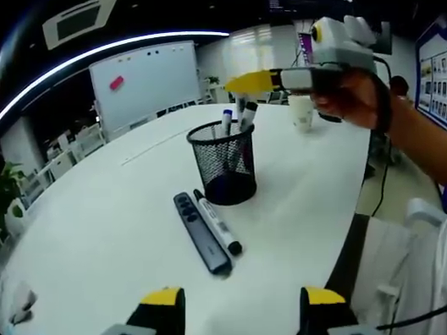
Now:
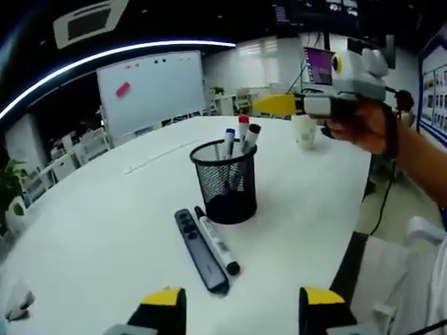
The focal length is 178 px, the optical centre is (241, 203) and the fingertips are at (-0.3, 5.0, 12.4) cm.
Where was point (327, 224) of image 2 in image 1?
[327, 205]
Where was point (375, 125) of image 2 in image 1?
[365, 97]
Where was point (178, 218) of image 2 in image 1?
[177, 202]
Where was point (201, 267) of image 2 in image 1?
[202, 249]
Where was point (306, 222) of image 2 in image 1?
[307, 202]
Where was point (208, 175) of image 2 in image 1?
[206, 155]
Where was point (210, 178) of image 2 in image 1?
[208, 157]
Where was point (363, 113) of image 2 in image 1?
[350, 85]
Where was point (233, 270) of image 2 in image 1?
[235, 250]
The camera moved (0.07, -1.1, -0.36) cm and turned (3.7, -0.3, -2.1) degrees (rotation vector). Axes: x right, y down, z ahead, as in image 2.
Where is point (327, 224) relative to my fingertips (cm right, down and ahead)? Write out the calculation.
Same point in image 1: (327, 205)
Lens distortion: small
With the camera's turn undone = (327, 205) rotated by (-3.7, 0.3, 2.1) degrees = (328, 220)
Parallax in y = 220 − 224 = -4 px, too small to triangulate
Estimated depth ≈ 23.0 cm
Right of the camera ≈ 12.1 cm
Down from the camera ≈ 3.0 cm
From the fingertips = (right, down, depth) − fingertips = (12.1, 3.0, 23.0) − (-0.3, 5.0, 12.4) = (12.4, -2.0, 10.6) cm
Would the fingertips close on that exact spot? no
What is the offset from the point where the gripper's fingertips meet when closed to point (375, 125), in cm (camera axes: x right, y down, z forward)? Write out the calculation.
Same point in image 1: (365, 97)
Lens distortion: too large to triangulate
Estimated depth ≈ 17.1 cm
Right of the camera ≈ 17.9 cm
Down from the camera ≈ -10.4 cm
From the fingertips = (right, down, depth) − fingertips = (17.9, -10.4, 17.1) − (-0.3, 5.0, 12.4) = (18.2, -15.4, 4.7) cm
Would the fingertips close on that exact spot? no
